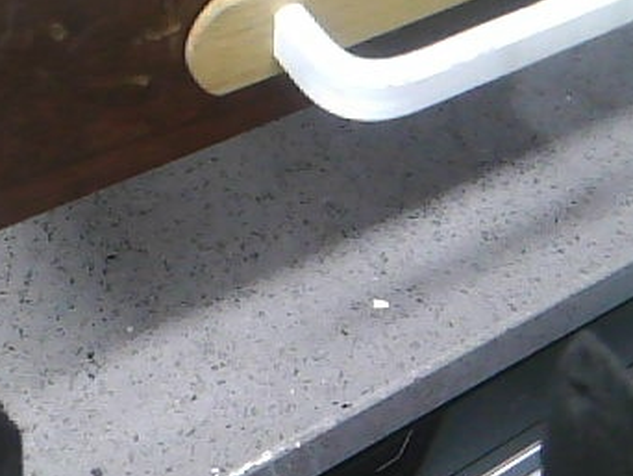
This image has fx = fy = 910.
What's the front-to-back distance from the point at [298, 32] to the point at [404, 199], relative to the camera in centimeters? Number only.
17.1
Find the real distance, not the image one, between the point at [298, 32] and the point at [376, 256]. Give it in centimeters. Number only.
16.4
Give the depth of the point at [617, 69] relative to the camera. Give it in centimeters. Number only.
40.4
